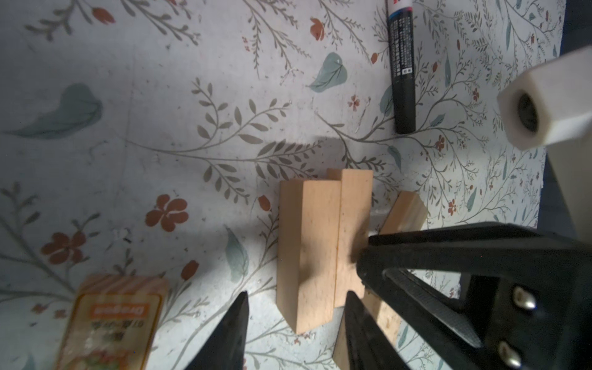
[request] Which way, and how far, should the hand shift sideways to be centered on the black marker pen at (401,73) in centimeters?
[reply] right 8.2 centimetres
[request] For alignment with the labelled tan block at (115,320), would you move the gripper left or right?
[reply] left
[request] How far in front of the end effector tip, along its axis, is the black marker pen at (401,73) in centimeters?
[reply] 11.3 centimetres
